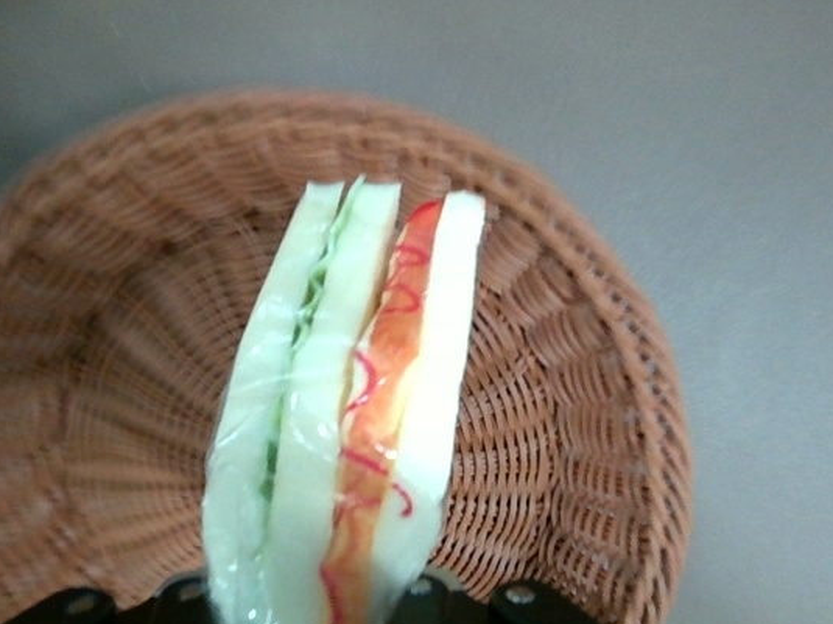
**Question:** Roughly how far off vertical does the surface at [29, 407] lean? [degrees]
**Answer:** Approx. 37°

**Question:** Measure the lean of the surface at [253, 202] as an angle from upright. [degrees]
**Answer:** Approx. 36°

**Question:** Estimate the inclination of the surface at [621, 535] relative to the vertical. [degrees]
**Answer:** Approx. 28°

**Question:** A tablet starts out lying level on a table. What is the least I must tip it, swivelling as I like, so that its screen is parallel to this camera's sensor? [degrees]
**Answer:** Approx. 7°

